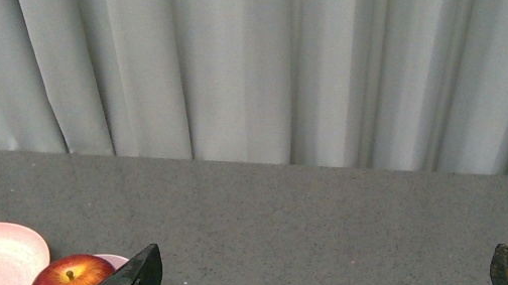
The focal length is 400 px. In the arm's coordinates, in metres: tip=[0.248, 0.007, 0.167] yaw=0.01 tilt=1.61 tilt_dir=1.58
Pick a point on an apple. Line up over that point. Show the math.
Apple: at (74, 275)
Spot straight below the gripper: below the image
Error right in the image ≈ -0.205 m
Error up in the image ≈ 0.196 m
Image right, in the arm's axes = (cos(yaw), sin(yaw)) = (cos(0.01), sin(0.01)) = (1.000, 0.010)
Image up, in the arm's axes = (-sin(yaw), cos(yaw)) = (-0.010, 1.000)
Move = error right × image right + error up × image up = -0.205 × (1.000, 0.010) + 0.196 × (-0.010, 1.000) = (-0.207, 0.194) m
New position = tip + move = (0.248, 0.007) + (-0.207, 0.194) = (0.041, 0.201) m
Distance to move = √((-0.207)² + 0.194²) = 0.284 m
Lined up to begin with (within 0.02 m)? 0.284 ≥ 0.02, so no
